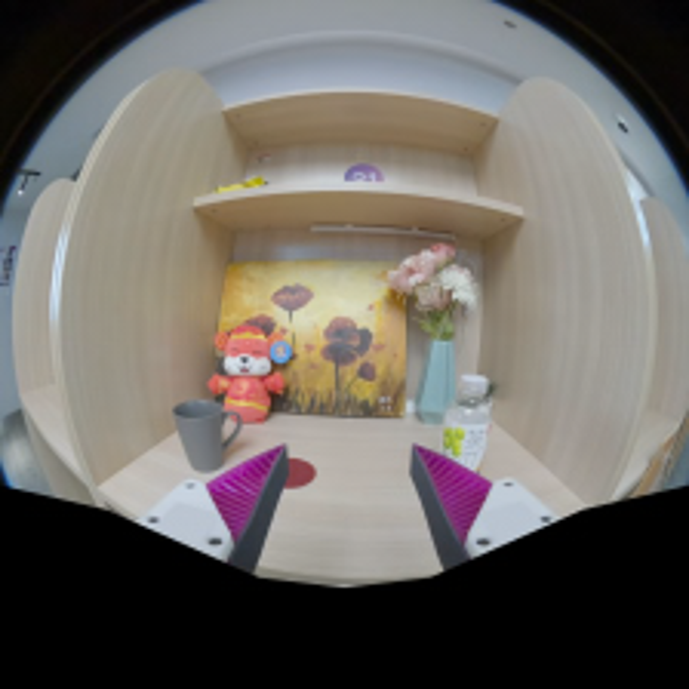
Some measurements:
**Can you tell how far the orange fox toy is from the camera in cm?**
The range from the camera to the orange fox toy is 58.2 cm.

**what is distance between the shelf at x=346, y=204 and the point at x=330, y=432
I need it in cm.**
Taking depth into account, the shelf at x=346, y=204 and the point at x=330, y=432 are 50.2 cm apart.

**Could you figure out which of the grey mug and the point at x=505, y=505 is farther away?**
Between the grey mug and the point at x=505, y=505, the object deeper in the scene is the grey mug.

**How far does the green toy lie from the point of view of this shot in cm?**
I don't see a green toy.

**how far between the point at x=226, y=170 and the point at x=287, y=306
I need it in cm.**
Straight-line distance, the point at x=226, y=170 to the point at x=287, y=306: 44.1 cm.

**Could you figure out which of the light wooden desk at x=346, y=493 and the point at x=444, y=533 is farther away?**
For the light wooden desk at x=346, y=493 versus the point at x=444, y=533, the deeper object is the light wooden desk at x=346, y=493.

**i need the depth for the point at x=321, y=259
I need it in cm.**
The camera depth at the point at x=321, y=259 is 69.2 cm.

